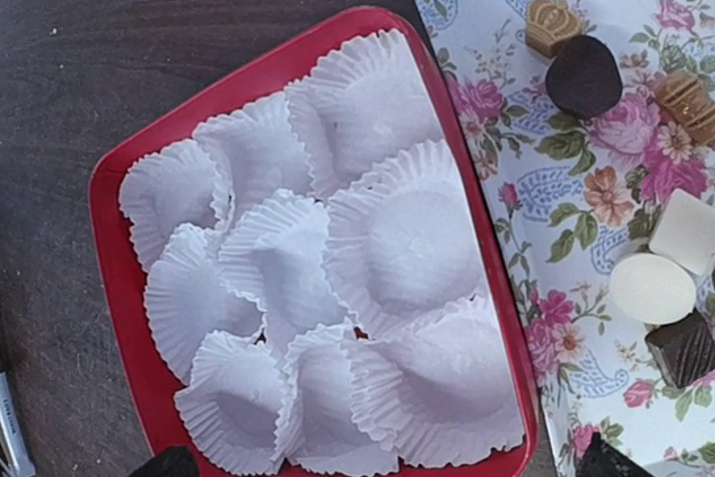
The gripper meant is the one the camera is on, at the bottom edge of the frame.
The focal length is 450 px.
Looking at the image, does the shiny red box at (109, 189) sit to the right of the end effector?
No
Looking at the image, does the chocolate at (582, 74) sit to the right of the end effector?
Yes
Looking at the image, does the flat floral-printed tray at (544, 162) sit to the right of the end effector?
Yes
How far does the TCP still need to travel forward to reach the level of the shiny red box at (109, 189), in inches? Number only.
5.8
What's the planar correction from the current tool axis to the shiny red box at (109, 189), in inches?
6.0 to the left, then 1.0 up
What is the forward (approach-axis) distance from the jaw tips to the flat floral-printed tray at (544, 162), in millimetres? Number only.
116
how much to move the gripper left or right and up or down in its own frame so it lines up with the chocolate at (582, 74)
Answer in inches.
3.1 to the right, then 3.3 up
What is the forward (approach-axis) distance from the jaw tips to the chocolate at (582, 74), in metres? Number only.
0.107
